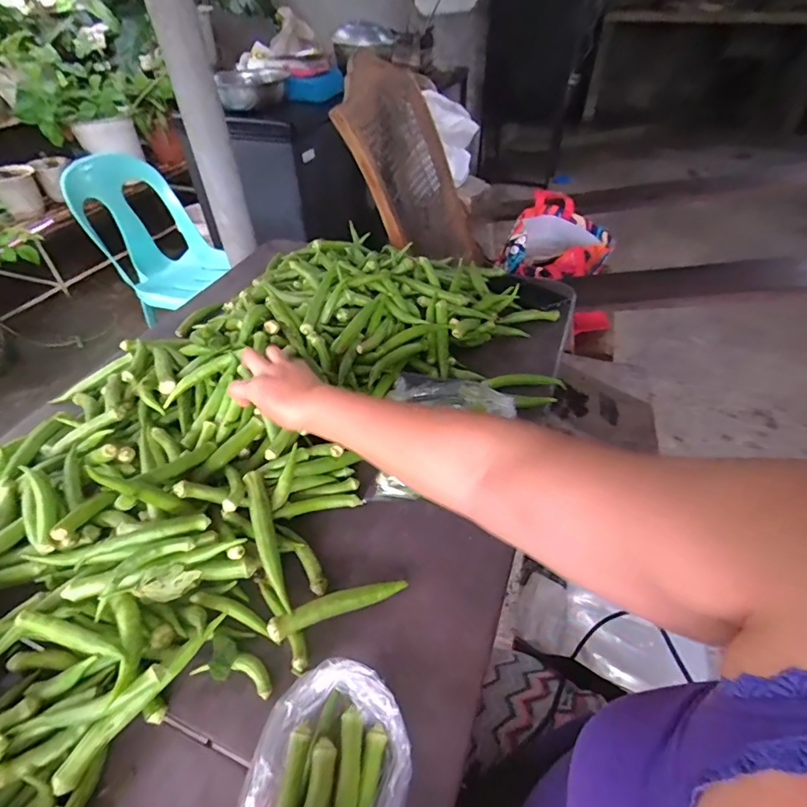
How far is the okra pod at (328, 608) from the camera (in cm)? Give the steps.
Edges: (268, 634), (403, 580)
Actual size: about 14.5 cm
Size in pixels = sqrt((403 - 268)^2 + (634 - 580)^2) = 145 px
Focal length: about 460 px
Depth = focal length * actual size / size in pixels = 460 * 14.5 / 145 = 46.0 cm
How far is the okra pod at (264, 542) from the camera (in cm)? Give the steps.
Edges: (256, 470), (284, 611)
Actual size: about 15.5 cm
Size in pixels = sqrt((284 - 256)^2 + (611 - 470)^2) = 144 px
Depth = focal length * actual size / size in pixels = 460 * 15.5 / 144 = 49.5 cm
